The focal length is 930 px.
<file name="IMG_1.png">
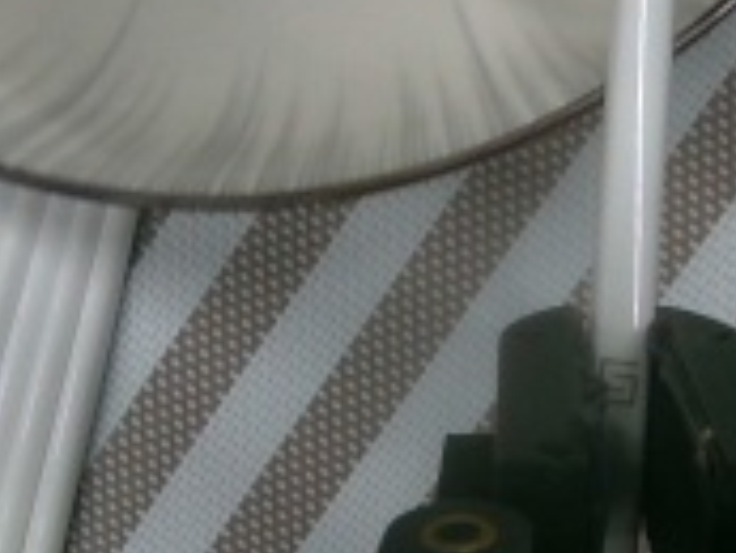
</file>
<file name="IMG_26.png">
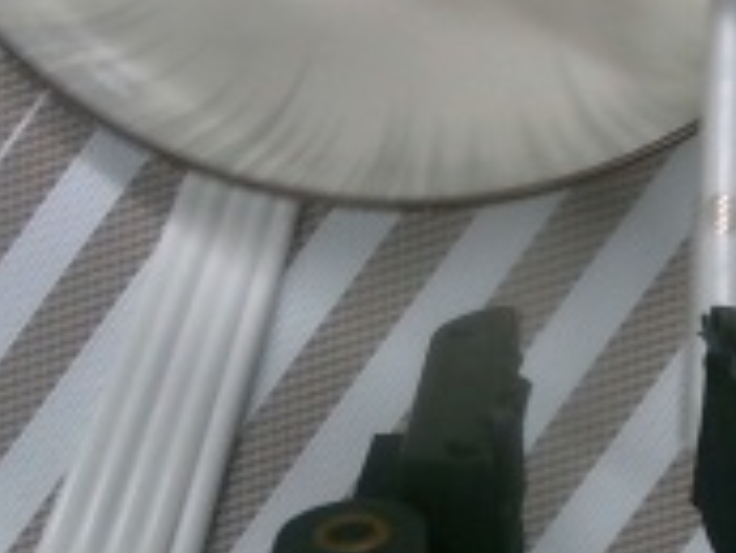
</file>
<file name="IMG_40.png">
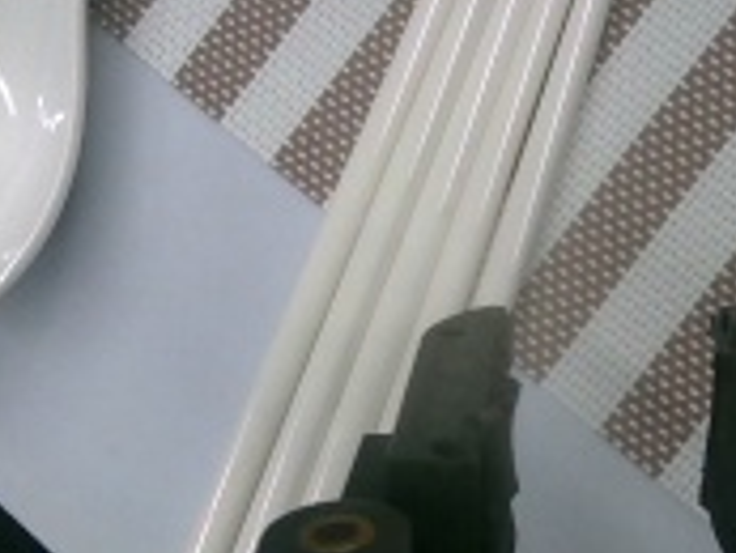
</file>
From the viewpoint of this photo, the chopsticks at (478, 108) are 14.5 cm away.
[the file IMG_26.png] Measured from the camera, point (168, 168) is 18.6 cm away.
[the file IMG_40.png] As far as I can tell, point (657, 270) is 13.8 cm from the camera.
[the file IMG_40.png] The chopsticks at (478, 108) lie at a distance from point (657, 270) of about 3.7 cm.
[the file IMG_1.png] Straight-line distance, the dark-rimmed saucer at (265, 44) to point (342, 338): 4.4 cm.
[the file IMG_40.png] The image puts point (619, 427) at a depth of 13.7 cm.
